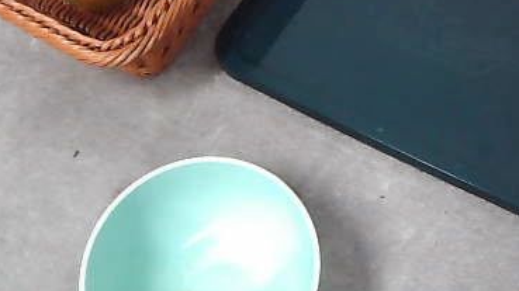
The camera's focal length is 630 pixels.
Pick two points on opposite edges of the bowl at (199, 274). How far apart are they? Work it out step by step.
Actual size ~ 12.1 cm
Edge pixels: (78, 290), (319, 256)
Size in the image = sqrt((319 - 78)**2 + (290 - 256)**2) = 243 px
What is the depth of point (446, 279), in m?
0.332
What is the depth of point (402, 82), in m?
0.377
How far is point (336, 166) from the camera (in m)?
0.370
